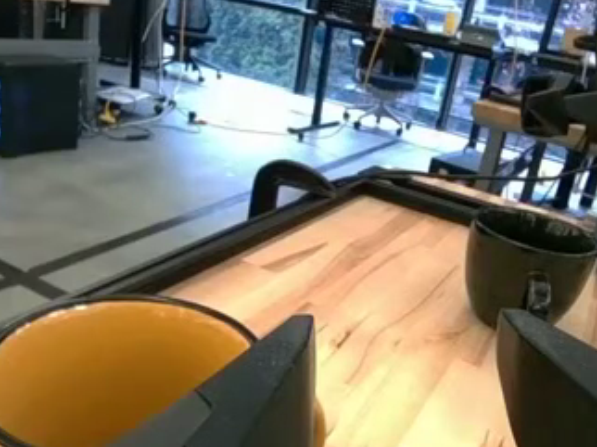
What advance is still needed to bring the fingertips level with the mug near (x=531, y=253) (inches)?
Answer:
14.5 inches
how much left or right till im lined up with the mug near (x=531, y=253)
Use inches.
Answer:
Right by 5.5 inches
